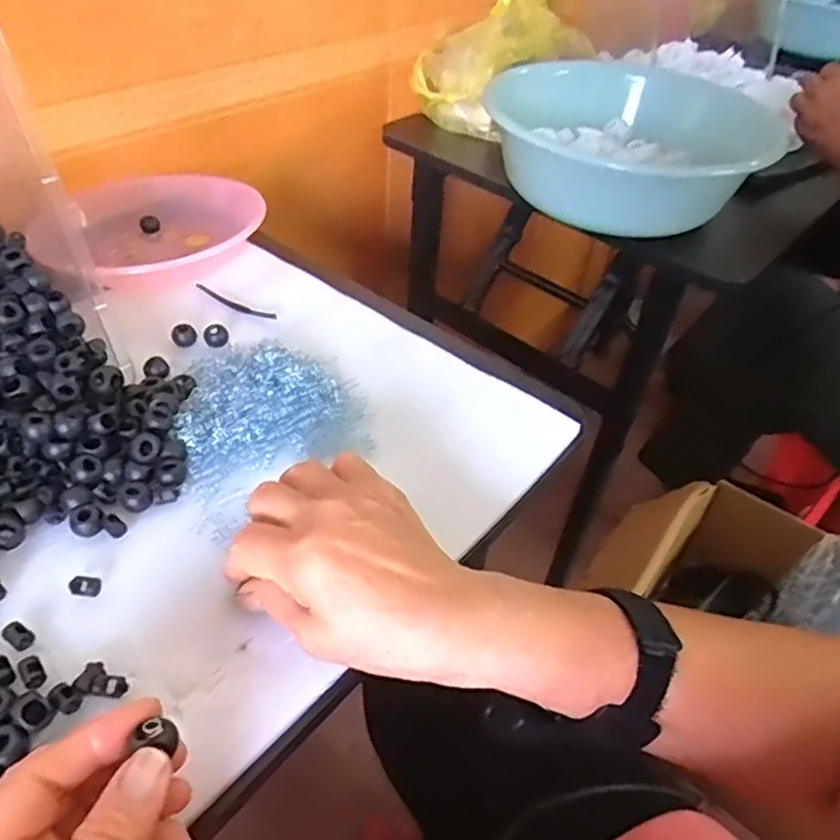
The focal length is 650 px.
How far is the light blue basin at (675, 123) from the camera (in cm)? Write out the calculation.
Edges: (484, 105), (788, 150)
True size ≈ 32.8 cm
Size in pixels = √((788 − 484)² + (150 − 105)²) = 307 px
Distance = focal length × true size ÷ size in pixels = 650 × 32.8 ÷ 307 = 69.4 cm
